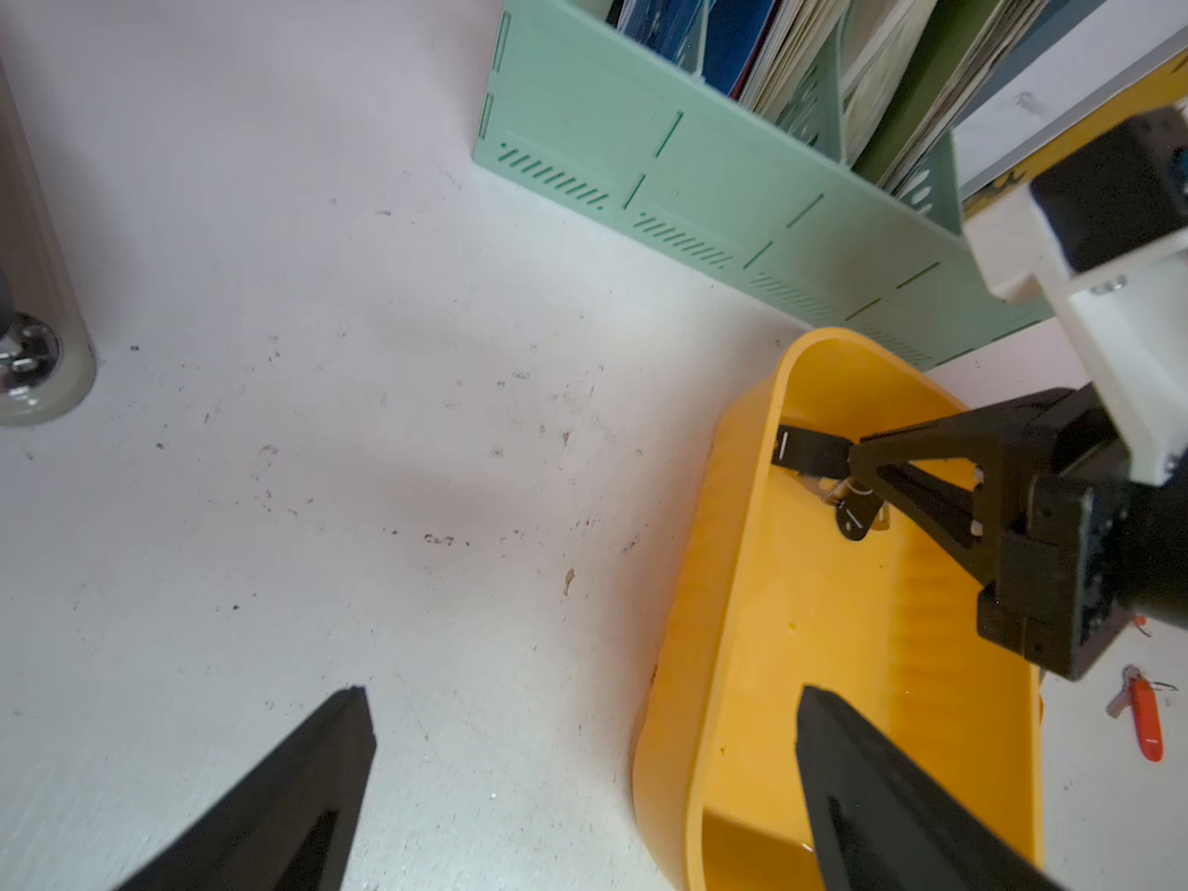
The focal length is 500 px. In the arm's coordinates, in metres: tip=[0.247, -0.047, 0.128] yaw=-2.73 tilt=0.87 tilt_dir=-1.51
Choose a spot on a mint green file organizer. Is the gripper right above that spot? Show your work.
Mint green file organizer: pixel (609, 131)
Where the gripper would land: (470, 669)
Gap right in the picture ≈ 0.040 m
Gap up in the picture ≈ 0.219 m
Picture right, in the arm's axes = (cos(yaw), sin(yaw)) = (cos(-2.73), sin(-2.73)) = (-0.916, -0.400)
Picture up, in the arm's axes = (-sin(yaw), cos(yaw)) = (0.400, -0.916)
Move = gap right · picture right + gap up · picture up = 0.040 · (-0.916, -0.400) + 0.219 · (0.400, -0.916) = (0.051, -0.217) m
New position = tip + move = (0.247, -0.047) + (0.051, -0.217) = (0.298, -0.264) m
Length of the move = √(0.051² + (-0.217)²) = 0.223 m
Lined up (within 0.02 m)? 0.223 ≥ 0.02, so no
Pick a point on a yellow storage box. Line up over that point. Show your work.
Yellow storage box: pixel (797, 607)
Where the gripper would land: (470, 669)
Gap right in the picture ≈ 0.169 m
Gap up in the picture ≈ 0.022 m
Picture right, in the arm's axes = (cos(yaw), sin(yaw)) = (cos(-2.73), sin(-2.73)) = (-0.916, -0.400)
Picture up, in the arm's axes = (-sin(yaw), cos(yaw)) = (0.400, -0.916)
Move = gap right · picture right + gap up · picture up = 0.169 · (-0.916, -0.400) + 0.022 · (0.400, -0.916) = (-0.146, -0.088) m
New position = tip + move = (0.247, -0.047) + (-0.146, -0.088) = (0.101, -0.135) m
Length of the move = √((-0.146)² + (-0.088)²) = 0.170 m
Already lined up (within 0.02 m)? 0.170 ≥ 0.02, so no
